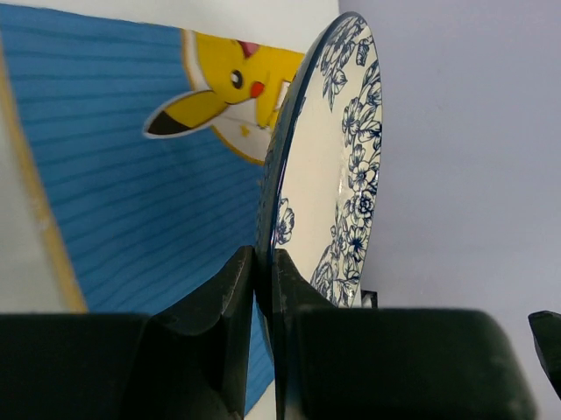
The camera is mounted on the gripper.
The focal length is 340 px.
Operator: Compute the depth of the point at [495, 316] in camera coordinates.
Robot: It's roughly 63.1 centimeters from the lens.
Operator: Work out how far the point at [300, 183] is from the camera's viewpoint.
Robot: That's 19.3 centimeters.
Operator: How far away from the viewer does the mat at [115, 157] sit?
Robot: 23.1 centimeters.
